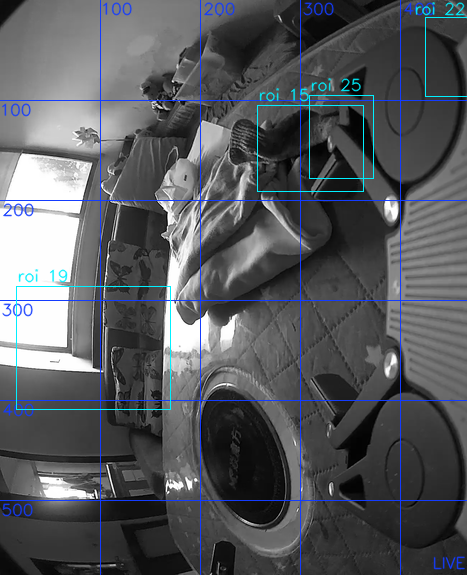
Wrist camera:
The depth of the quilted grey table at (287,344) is 10.7 in.
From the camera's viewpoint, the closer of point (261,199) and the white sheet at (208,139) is point (261,199).
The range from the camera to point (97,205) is 91.1 in.
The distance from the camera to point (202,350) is 17.3 in.
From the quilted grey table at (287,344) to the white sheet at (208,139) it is 18.8 in.
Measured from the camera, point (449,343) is 1.5 in away.
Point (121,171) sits 70.9 in from the camera.
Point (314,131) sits 8.5 in from the camera.
